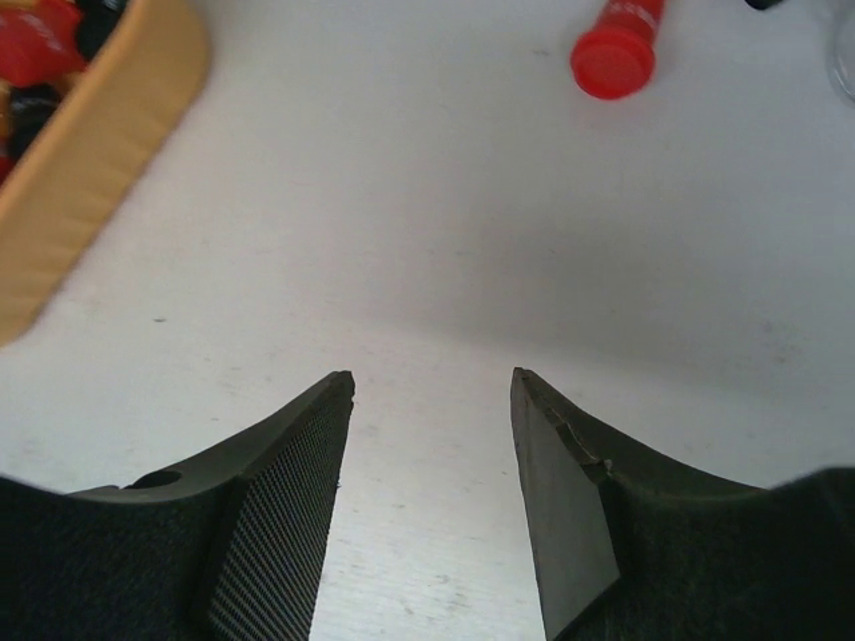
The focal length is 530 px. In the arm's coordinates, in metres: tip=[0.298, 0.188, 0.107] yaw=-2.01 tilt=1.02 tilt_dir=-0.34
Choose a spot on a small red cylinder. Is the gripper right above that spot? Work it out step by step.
Small red cylinder: pixel (612, 59)
Spot straight below the gripper: (454, 389)
Error right in the image ≈ 0.074 m
Error up in the image ≈ 0.137 m
Image right, in the arm's axes = (cos(yaw), sin(yaw)) = (cos(-2.01), sin(-2.01)) = (-0.425, -0.905)
Image up, in the arm's axes = (-sin(yaw), cos(yaw)) = (0.905, -0.425)
Move = error right · image right + error up · image up = 0.074 · (-0.425, -0.905) + 0.137 · (0.905, -0.425) = (0.093, -0.125) m
Target = tip + move = (0.298, 0.188) + (0.093, -0.125) = (0.391, 0.063) m
Distance to move = √(0.093² + (-0.125)²) = 0.156 m
Lined up (within 0.02 m)? 0.156 ≥ 0.02, so no
